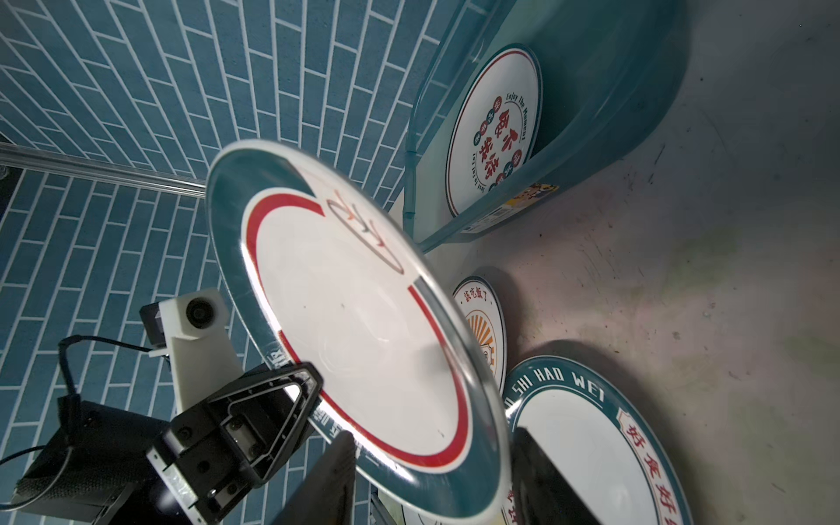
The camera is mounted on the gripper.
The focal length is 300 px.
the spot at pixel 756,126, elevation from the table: 0 mm
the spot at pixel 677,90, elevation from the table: 0 mm
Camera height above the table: 225 mm
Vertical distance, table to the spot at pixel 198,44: 404 mm
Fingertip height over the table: 183 mm
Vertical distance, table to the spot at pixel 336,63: 202 mm
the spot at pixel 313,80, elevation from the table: 235 mm
